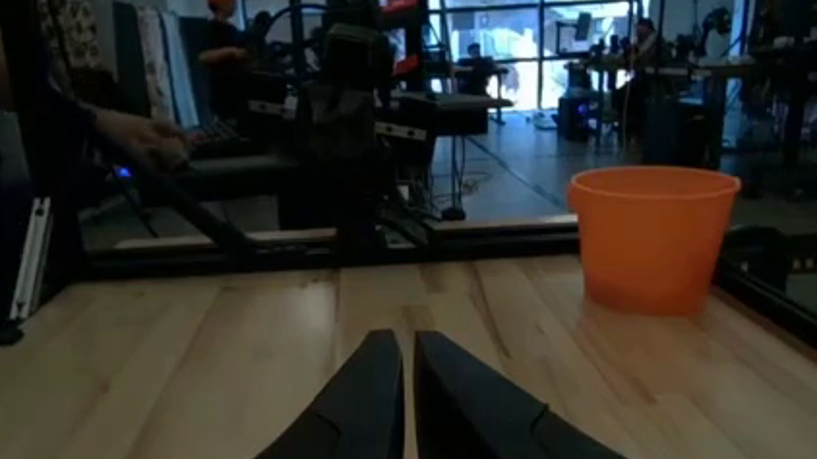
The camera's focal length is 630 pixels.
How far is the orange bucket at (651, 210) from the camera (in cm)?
54.5
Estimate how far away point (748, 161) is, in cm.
448.6
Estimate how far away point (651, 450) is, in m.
0.392
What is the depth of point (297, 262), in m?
0.767
